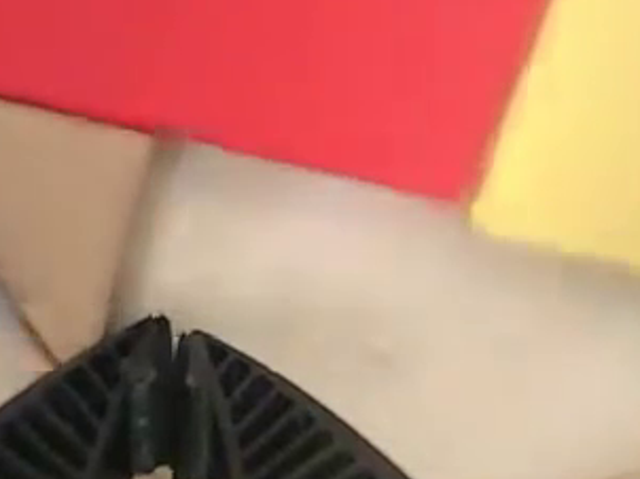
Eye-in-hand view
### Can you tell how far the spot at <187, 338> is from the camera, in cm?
around 11.9 cm

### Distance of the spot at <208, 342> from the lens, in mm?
around 117 mm

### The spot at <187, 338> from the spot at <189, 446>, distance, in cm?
around 1.3 cm

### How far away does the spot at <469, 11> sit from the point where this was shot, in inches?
around 4.6 in

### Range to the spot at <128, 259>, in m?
around 0.123 m

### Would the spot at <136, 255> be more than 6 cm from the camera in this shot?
yes

